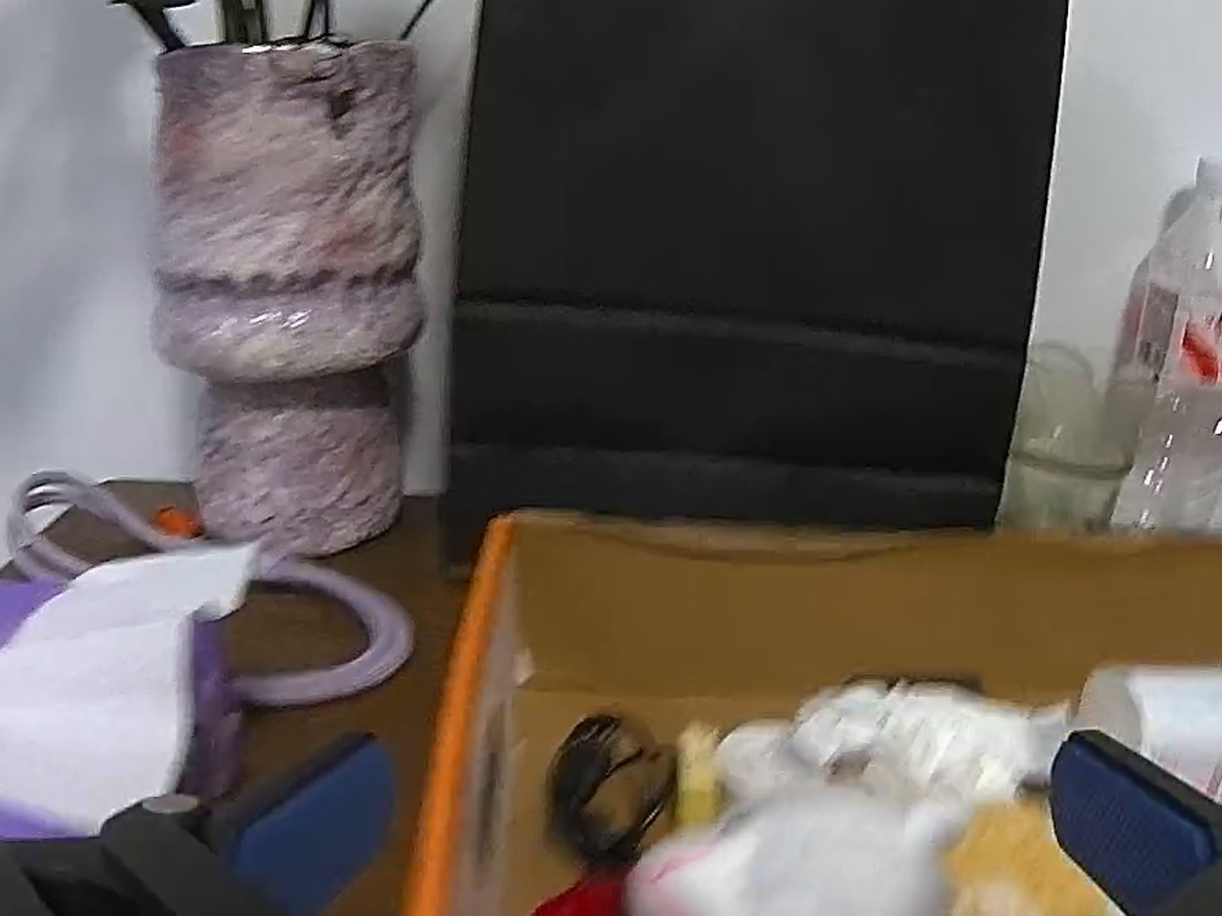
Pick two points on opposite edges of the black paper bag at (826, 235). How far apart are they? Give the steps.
Real span ≈ 25.0 cm
Opposite edges: (463, 201), (1038, 256)
Span in the image = √((1038 - 463)² + (256 - 201)²) = 578 px
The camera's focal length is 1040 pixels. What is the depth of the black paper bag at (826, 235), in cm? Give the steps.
Depth = focal length · real span / span in the image = 1040 · 25.0 / 578 = 45.0 cm
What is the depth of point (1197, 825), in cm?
10.1
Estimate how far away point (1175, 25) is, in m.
0.510
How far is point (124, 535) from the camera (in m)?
0.471
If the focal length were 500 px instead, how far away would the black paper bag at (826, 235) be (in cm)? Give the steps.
Depth = focal length · real span / span in the image = 500 · 25.0 / 578 = 21.6 cm
